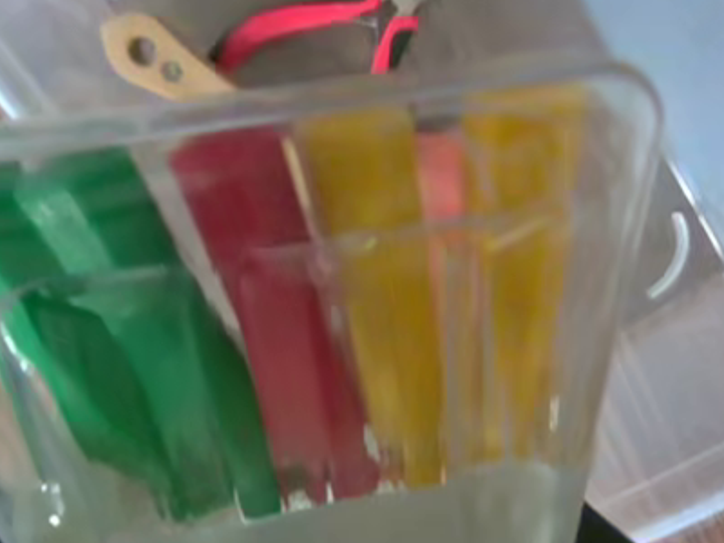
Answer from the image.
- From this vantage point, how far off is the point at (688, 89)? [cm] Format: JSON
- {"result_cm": 25.1}
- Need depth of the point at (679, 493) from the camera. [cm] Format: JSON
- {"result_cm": 29.9}
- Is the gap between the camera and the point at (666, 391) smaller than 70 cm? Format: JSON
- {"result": true}
